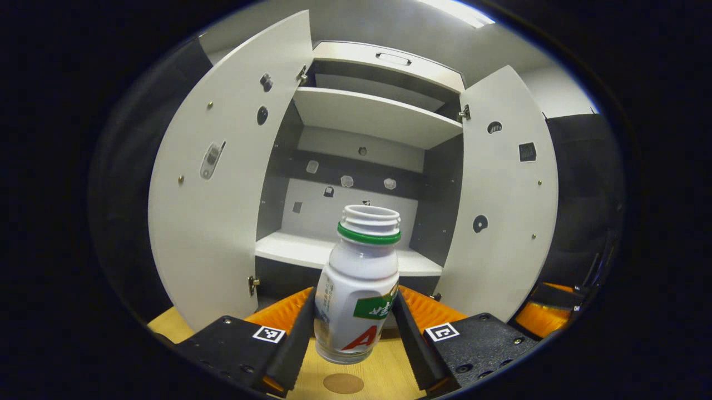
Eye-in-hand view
Seen from the camera, the surface at [211, 232] lies at a depth of 17.8cm.
The distance between the lens and the surface at [407, 258] is 48.6cm.
The camera depth at the white bottle at [357, 286] is 8.4cm.
As far as I can tell, the surface at [206, 172] is 15.3cm from the camera.
The surface at [246, 150] sits 23.4cm from the camera.
Relative to the camera, the surface at [502, 218] sits at a depth of 24.7cm.
In this image, the depth of the surface at [235, 235] is roughly 24.8cm.
